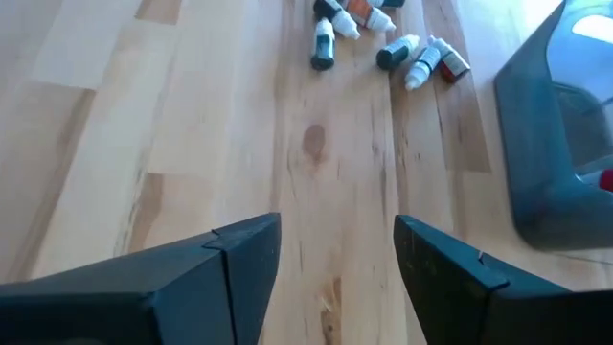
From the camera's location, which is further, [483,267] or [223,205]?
[223,205]

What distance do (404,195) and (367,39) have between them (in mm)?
149

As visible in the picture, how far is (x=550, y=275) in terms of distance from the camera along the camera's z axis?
23.4cm

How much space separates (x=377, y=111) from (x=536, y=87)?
4.87 inches

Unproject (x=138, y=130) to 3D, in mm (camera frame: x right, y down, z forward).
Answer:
(-118, -28, 210)

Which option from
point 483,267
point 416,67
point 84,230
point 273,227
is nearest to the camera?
point 483,267

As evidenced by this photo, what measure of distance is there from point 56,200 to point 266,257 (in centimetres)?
17.3

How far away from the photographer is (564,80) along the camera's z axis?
313 mm

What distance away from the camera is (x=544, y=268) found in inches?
9.23

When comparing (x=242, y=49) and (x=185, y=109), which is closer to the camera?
(x=185, y=109)

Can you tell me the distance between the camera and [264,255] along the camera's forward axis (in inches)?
3.29

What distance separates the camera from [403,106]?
26.4 centimetres

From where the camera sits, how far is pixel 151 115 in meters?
0.215

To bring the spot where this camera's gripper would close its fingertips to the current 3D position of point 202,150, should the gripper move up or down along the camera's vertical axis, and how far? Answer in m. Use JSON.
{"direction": "up", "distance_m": 0.034}

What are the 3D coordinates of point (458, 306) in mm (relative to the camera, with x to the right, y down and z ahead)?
(32, 29, 68)

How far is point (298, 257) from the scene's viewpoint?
201 mm

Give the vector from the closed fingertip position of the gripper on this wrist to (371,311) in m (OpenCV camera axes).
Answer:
(0.027, 0.071, 0.089)

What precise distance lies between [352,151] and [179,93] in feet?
0.445

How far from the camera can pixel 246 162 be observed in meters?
0.217

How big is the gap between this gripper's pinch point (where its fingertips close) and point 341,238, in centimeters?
10.6

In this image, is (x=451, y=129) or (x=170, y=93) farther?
(x=451, y=129)

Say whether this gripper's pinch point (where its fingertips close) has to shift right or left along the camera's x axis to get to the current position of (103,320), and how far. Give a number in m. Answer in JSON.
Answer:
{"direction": "left", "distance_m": 0.035}

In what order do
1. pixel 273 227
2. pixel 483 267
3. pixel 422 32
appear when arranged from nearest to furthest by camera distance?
pixel 483 267, pixel 273 227, pixel 422 32

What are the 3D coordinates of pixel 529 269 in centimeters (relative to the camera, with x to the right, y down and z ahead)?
(16.4, 7.3, 23.2)

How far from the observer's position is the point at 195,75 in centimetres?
23.4

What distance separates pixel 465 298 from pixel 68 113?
0.248 meters

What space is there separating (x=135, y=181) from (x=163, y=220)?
3.2cm
